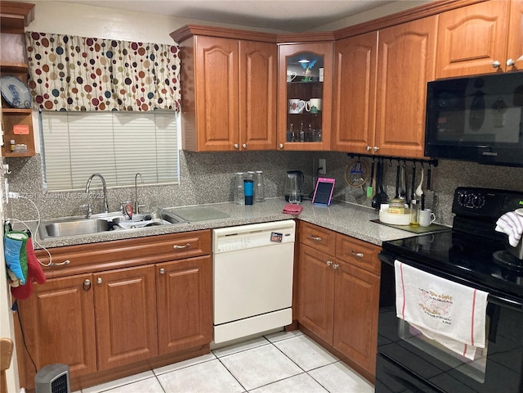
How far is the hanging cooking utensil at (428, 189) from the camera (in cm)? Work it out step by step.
Edges: (431, 164), (427, 208)
True size: about 28.2 cm
Size in pixels = sqrt((431 - 427)^2 + (208 - 164)^2) = 44 px
Focal length: about 430 px
Depth = focal length * true size / size in pixels = 430 * 28.2 / 44 = 275.6 cm
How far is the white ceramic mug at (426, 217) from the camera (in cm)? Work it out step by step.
Edges: (425, 208), (425, 227)
True size: about 11.3 cm
Size in pixels = 227 - 208 = 19 px
Depth = focal length * true size / size in pixels = 430 * 11.3 / 19 = 255.7 cm
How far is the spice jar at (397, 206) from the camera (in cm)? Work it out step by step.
Edges: (388, 205), (405, 205)
True size: about 10.6 cm
Size in pixels = 405 - 388 = 17 px
Depth = focal length * true size / size in pixels = 430 * 10.6 / 17 = 268.1 cm
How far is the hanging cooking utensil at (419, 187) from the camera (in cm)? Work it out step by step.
Edges: (421, 165), (419, 209)
True size: about 28.6 cm
Size in pixels = sqrt((421 - 419)^2 + (209 - 165)^2) = 44 px
Depth = focal length * true size / size in pixels = 430 * 28.6 / 44 = 279.5 cm
